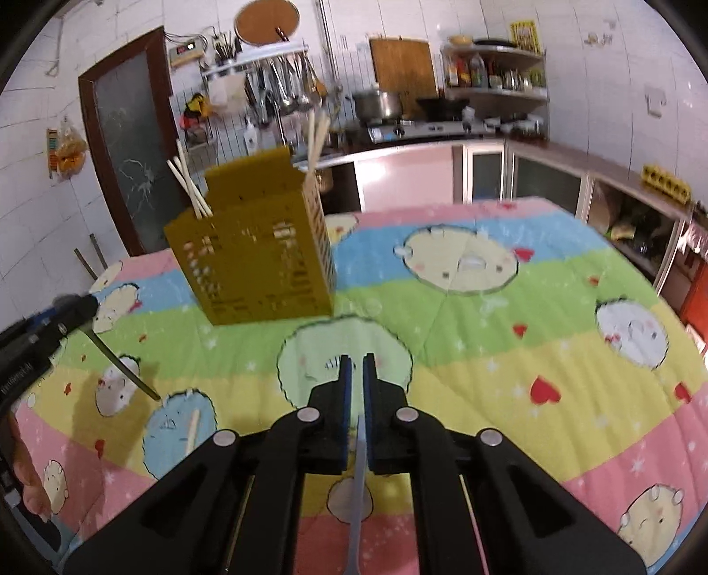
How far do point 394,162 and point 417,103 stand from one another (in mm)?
537

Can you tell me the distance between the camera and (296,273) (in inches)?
9.78

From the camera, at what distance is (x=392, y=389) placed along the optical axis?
96 mm

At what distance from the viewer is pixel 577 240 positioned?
281mm

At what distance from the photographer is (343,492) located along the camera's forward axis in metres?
0.14

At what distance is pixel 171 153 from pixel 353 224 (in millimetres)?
1467

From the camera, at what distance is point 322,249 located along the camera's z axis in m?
0.26

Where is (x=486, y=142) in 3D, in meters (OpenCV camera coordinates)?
(0.697, -0.784, 1.167)

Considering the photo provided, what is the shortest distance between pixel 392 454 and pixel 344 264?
284mm

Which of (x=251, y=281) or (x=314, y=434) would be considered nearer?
(x=314, y=434)

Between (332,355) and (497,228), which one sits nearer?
(332,355)

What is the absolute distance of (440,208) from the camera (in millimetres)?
414

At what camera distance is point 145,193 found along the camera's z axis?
4.018ft

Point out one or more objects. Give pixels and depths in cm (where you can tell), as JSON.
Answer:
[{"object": "holder", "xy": [257, 266], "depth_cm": 24.3}, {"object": "spoon handle", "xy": [122, 367]}, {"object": "thin grey-blue utensil handle", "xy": [359, 478], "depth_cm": 14.1}]

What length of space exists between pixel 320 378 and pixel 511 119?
2.09m

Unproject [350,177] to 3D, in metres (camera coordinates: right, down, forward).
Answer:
(-0.021, -0.484, 1.103)

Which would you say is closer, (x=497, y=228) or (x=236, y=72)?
(x=497, y=228)

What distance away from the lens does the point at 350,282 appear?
12.17 inches
